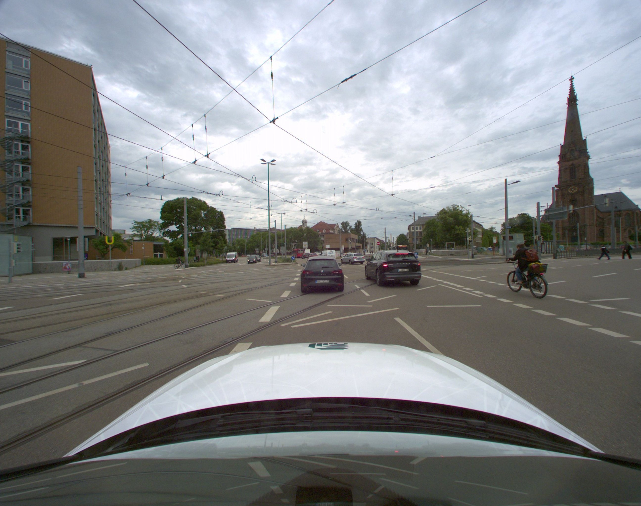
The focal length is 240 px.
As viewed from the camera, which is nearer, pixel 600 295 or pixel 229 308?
pixel 229 308

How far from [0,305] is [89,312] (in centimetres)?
463

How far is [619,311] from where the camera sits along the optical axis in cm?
567

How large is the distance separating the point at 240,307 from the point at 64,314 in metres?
4.80

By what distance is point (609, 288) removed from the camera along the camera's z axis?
867 cm

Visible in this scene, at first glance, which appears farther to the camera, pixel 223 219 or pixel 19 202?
pixel 223 219

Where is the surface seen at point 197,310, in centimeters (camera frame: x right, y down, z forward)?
(-360, 164, 680)

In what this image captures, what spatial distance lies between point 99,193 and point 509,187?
7993 cm

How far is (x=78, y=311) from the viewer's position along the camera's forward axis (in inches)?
276

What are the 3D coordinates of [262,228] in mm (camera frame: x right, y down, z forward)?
(-10514, -3794, 40477)

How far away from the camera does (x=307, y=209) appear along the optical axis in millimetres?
21817

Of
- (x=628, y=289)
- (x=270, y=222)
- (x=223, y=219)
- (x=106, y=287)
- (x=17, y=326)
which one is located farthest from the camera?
(x=223, y=219)

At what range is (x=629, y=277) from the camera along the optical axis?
11.5 meters

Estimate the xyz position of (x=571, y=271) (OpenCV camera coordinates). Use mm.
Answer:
(14428, 1182, 14055)

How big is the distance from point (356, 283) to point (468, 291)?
4836 mm

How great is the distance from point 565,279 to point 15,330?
63.0 feet

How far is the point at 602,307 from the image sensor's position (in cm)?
603

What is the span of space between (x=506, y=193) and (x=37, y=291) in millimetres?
37815

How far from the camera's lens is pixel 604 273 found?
523 inches

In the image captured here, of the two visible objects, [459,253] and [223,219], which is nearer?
[459,253]

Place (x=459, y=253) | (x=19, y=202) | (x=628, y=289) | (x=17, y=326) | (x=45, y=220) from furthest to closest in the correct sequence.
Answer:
(x=459, y=253), (x=45, y=220), (x=19, y=202), (x=628, y=289), (x=17, y=326)

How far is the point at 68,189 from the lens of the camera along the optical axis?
1726 inches

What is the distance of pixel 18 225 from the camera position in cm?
3839
